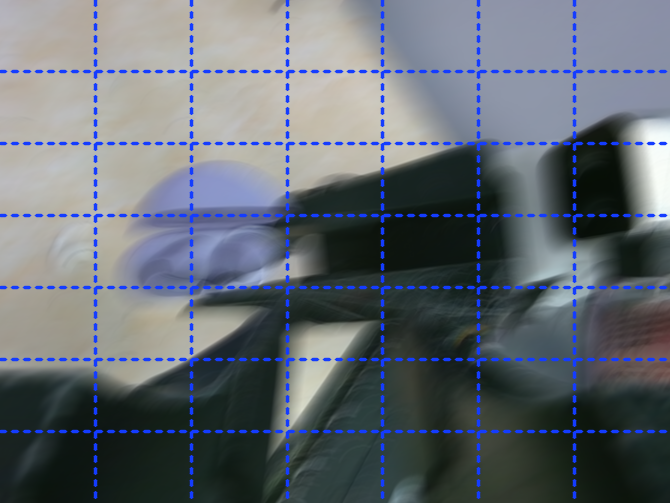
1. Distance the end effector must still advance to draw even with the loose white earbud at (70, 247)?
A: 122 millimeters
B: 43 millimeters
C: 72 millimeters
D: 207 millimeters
A: 122 millimeters
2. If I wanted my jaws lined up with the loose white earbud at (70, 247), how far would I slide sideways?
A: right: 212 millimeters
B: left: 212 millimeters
B: left: 212 millimeters
